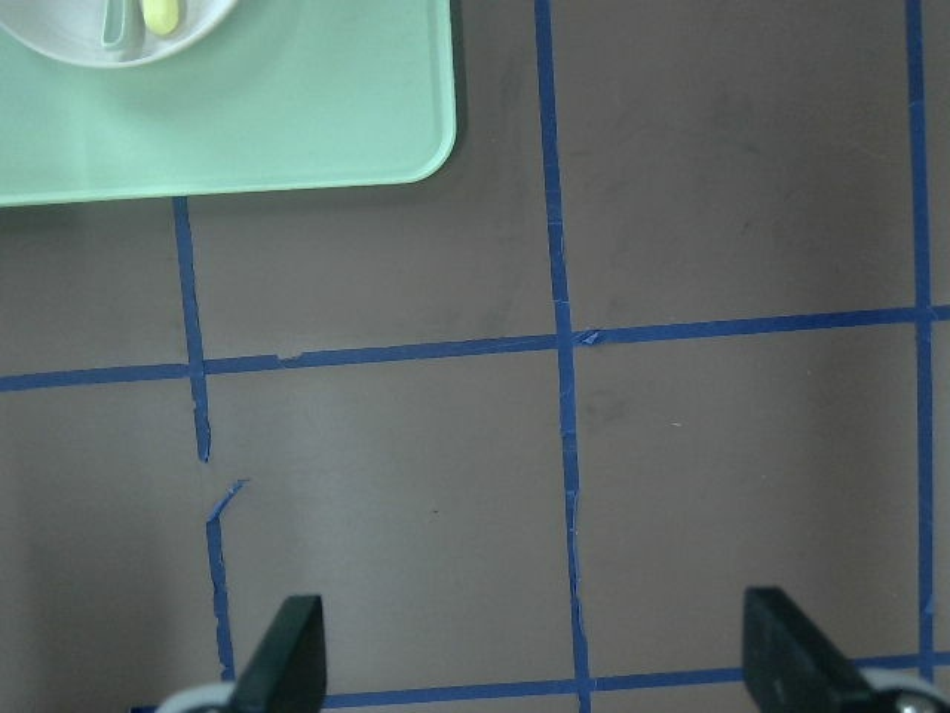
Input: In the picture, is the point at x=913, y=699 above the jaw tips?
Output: no
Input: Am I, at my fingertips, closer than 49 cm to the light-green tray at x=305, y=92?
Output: yes
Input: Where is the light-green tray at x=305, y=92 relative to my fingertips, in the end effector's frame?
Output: left: 12.5 cm, then up: 19.7 cm, then forward: 30.0 cm
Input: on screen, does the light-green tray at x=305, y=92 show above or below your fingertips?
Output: above
